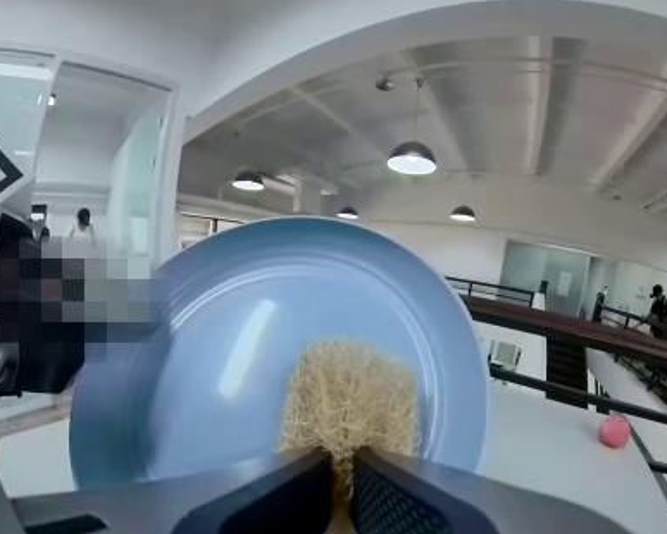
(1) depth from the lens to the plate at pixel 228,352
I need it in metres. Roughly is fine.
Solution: about 0.19 metres
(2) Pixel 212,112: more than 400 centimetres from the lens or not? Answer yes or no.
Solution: no
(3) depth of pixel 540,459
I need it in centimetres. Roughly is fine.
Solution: about 32 centimetres
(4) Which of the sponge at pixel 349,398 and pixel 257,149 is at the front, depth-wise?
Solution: the sponge at pixel 349,398
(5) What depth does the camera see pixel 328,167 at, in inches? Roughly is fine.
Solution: about 247 inches
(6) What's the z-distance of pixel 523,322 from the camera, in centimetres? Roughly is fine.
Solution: about 69 centimetres
